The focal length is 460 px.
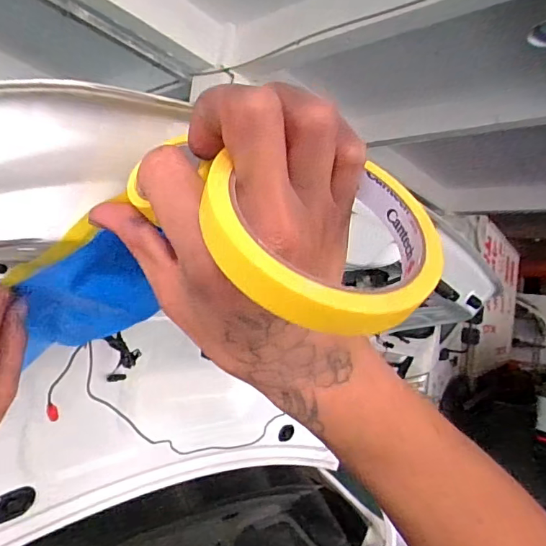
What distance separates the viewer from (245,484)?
3.819 feet

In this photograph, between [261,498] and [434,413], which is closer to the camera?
[434,413]

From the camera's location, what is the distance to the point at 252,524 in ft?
3.753

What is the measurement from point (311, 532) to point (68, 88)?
3.903 ft

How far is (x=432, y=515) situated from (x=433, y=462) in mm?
28

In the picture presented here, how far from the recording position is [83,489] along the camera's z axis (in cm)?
62.4

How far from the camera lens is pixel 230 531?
1.124 metres

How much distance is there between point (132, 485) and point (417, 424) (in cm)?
56.3

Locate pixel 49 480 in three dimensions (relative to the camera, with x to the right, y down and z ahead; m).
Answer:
(-0.285, 0.264, 0.588)

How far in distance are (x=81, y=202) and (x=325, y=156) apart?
0.447ft

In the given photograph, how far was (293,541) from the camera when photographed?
44.41 inches

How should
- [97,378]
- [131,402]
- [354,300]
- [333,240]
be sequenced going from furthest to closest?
[131,402] → [97,378] → [333,240] → [354,300]

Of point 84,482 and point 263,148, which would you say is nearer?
point 263,148

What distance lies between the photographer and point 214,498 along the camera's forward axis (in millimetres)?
1140

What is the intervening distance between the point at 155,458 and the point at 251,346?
0.559 meters

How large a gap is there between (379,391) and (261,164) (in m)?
0.137

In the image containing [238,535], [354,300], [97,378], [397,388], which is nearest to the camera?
[354,300]

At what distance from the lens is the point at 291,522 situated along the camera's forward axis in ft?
3.752

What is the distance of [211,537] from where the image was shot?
1.112 m

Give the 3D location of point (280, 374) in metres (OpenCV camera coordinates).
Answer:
(0.004, 0.047, 0.214)

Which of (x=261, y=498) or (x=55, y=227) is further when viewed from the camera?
(x=261, y=498)

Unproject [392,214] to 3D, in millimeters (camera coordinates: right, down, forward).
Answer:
(52, -26, 203)

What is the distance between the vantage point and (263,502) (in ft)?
3.794
